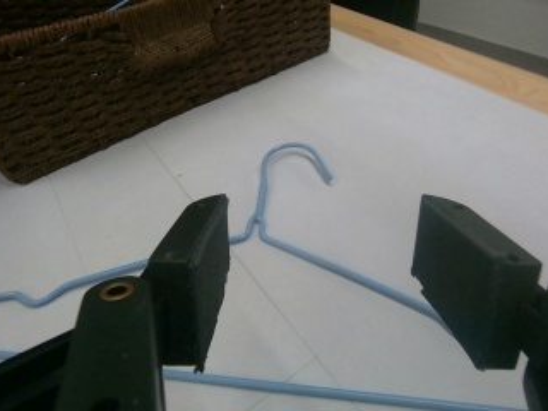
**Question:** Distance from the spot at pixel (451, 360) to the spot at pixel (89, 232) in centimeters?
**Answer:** 26.6 cm

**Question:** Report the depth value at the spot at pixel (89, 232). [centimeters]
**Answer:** 29.5 cm

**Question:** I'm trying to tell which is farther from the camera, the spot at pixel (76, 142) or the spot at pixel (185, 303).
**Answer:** The spot at pixel (76, 142)

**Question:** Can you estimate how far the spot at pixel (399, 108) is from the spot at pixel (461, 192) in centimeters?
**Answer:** 11.9 cm

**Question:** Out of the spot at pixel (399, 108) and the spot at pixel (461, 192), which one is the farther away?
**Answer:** The spot at pixel (399, 108)

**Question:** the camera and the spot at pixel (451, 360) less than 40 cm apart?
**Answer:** Yep

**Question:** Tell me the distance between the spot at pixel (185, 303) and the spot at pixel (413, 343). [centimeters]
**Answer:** 17.3 cm

